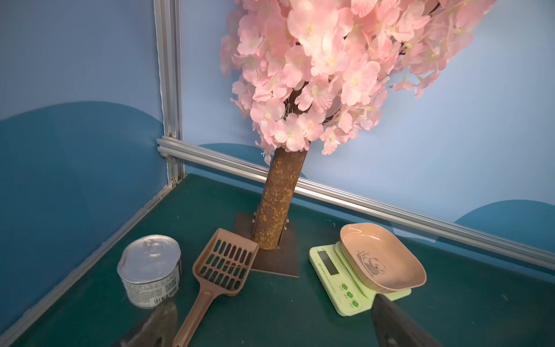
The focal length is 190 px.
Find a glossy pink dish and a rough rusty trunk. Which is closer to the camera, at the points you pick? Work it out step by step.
Glossy pink dish: at (388, 268), depth: about 36.4 cm
Rough rusty trunk: at (288, 162), depth: about 29.0 cm
Comparison: 29.0 < 36.4
Closer: rough rusty trunk
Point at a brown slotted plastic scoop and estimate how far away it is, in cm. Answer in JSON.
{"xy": [222, 265], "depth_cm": 33.3}
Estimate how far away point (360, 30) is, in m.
0.173
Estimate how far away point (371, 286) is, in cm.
32.2
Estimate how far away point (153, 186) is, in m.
0.474
